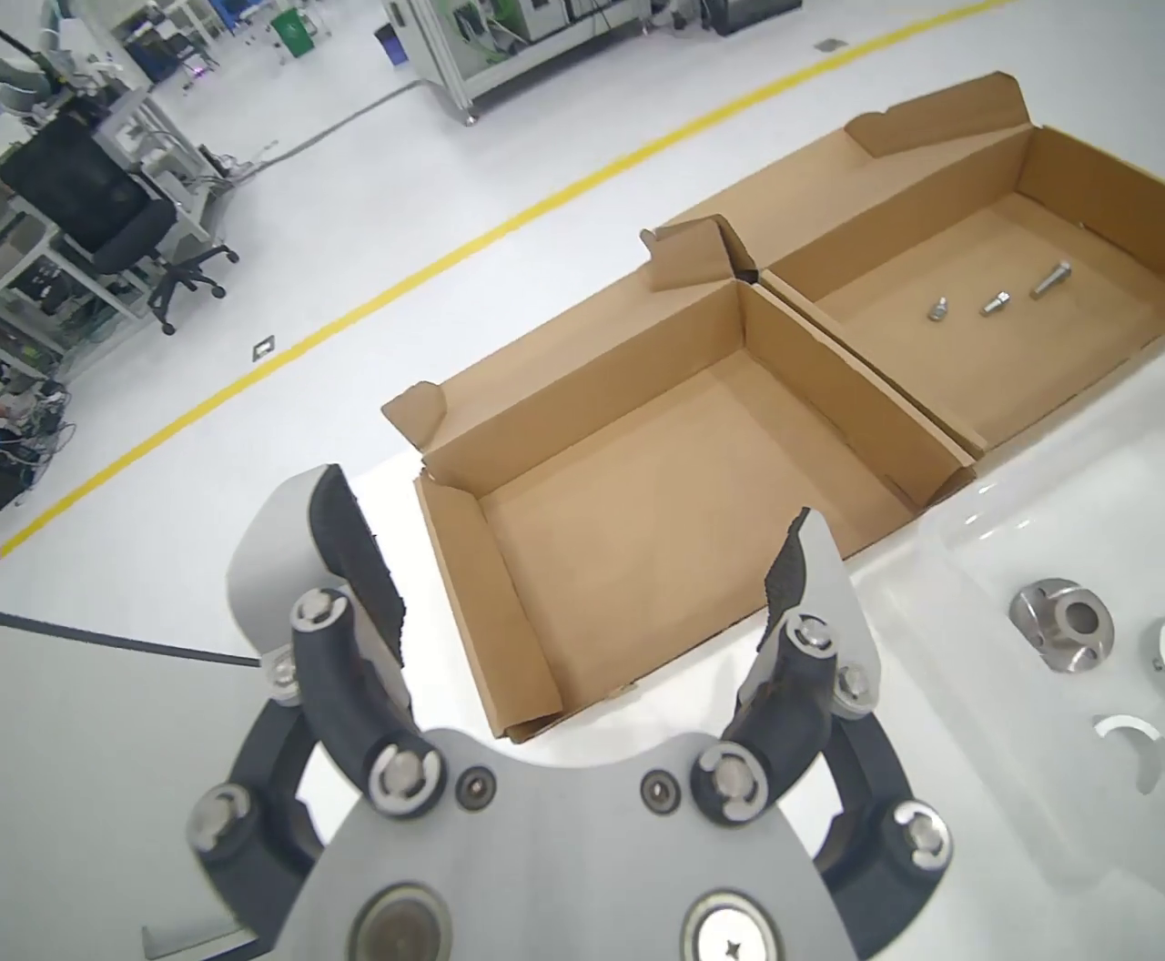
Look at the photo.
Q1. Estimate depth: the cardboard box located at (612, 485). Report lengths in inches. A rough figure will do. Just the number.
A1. 15

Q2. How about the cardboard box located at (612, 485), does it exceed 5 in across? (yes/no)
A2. Yes

